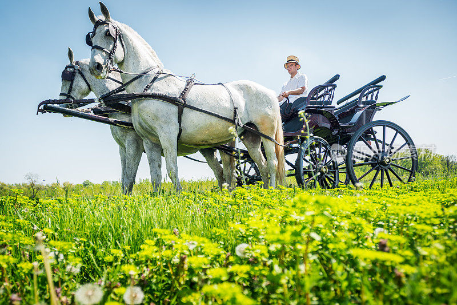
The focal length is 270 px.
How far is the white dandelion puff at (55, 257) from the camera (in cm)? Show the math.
Edges: (48, 257), (63, 257)
Real size ≈ 8.9 cm
Size in the image = 63 - 48 = 15 px
Distance = focal length * real size / size in the image = 270 * 8.9 / 15 = 160.2 cm
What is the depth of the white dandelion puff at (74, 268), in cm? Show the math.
Edges: (65, 268), (80, 268)
Real size ≈ 7.8 cm
Size in the image = 80 - 65 = 15 px
Distance = focal length * real size / size in the image = 270 * 7.8 / 15 = 140.4 cm
